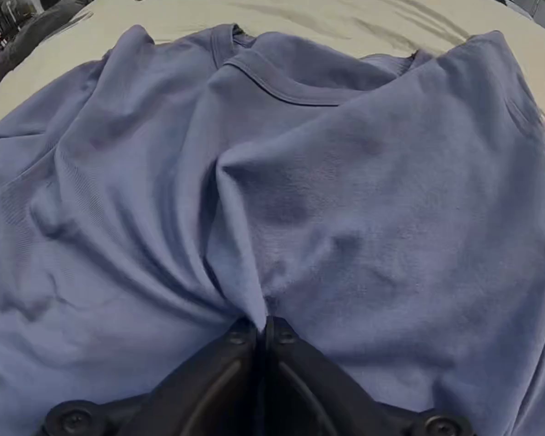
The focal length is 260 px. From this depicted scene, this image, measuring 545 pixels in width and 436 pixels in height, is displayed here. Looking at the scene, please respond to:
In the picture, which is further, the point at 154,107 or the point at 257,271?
the point at 154,107

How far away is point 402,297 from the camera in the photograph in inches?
3.95

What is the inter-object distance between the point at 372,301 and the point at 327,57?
0.492ft

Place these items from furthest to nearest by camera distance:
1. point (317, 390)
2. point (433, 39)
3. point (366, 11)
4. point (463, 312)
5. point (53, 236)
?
1. point (366, 11)
2. point (433, 39)
3. point (53, 236)
4. point (463, 312)
5. point (317, 390)

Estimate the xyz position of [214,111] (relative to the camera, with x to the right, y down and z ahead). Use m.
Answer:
(-0.031, -0.058, 0.131)

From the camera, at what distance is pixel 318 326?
10.2cm

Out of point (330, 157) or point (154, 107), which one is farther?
point (154, 107)

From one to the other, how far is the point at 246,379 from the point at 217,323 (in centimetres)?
3.1

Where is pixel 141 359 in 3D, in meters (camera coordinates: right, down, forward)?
(-0.059, 0.065, 0.097)

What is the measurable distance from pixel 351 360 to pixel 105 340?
0.368ft

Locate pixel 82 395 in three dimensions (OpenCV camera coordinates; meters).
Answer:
(-0.095, 0.091, 0.086)

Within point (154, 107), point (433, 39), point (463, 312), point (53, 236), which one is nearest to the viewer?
point (463, 312)

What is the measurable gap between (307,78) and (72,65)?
1.034 feet

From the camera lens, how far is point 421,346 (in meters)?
0.092

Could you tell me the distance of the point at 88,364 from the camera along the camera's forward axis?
0.305 feet

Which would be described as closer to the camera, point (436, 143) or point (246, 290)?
point (246, 290)

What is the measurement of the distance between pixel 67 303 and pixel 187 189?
0.299ft

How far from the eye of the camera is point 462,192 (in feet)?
0.374

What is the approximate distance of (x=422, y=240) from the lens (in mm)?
108

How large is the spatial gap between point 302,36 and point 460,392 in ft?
0.916

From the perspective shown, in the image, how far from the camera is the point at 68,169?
122mm

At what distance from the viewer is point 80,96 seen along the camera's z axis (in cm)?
15.9

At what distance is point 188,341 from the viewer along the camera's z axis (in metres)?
0.102
